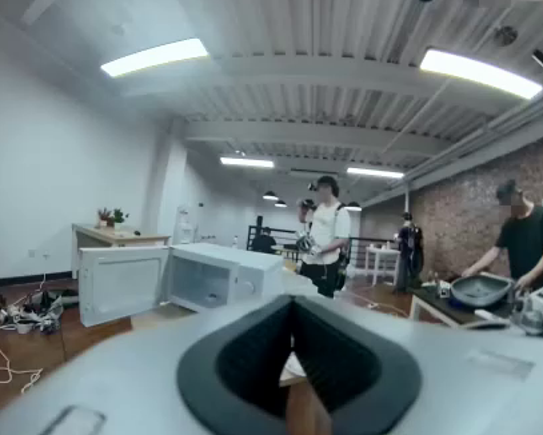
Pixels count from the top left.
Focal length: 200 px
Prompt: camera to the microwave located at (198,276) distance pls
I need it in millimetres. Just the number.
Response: 833

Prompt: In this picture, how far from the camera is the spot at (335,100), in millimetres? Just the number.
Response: 2421

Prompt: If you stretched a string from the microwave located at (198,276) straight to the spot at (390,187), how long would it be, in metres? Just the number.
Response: 4.998

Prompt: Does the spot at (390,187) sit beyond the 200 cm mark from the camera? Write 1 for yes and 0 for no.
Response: 1

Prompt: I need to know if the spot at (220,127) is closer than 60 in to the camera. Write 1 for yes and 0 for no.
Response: 0

